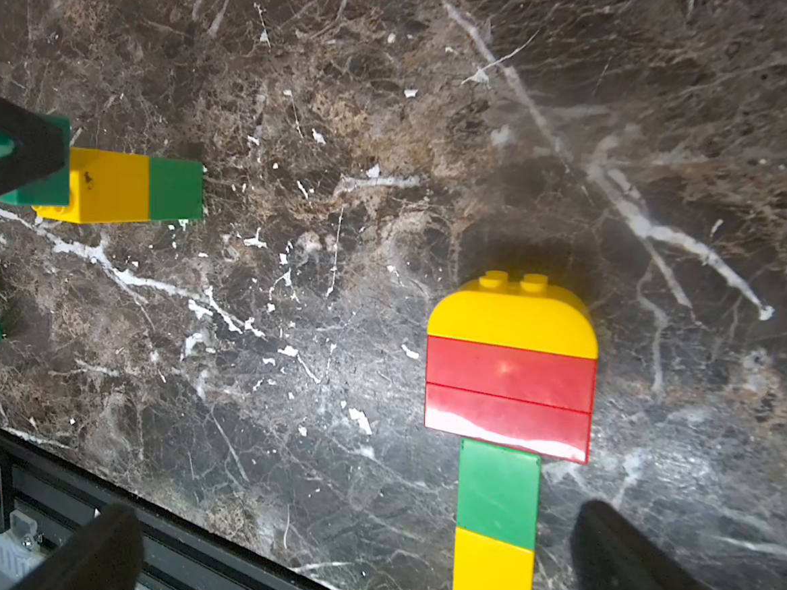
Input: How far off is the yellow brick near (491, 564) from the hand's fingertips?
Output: The gap is 0.127 m.
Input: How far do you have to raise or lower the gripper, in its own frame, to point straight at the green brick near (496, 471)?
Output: You'd move 0.063 m down.
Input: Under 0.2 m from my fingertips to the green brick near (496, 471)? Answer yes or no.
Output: Yes.
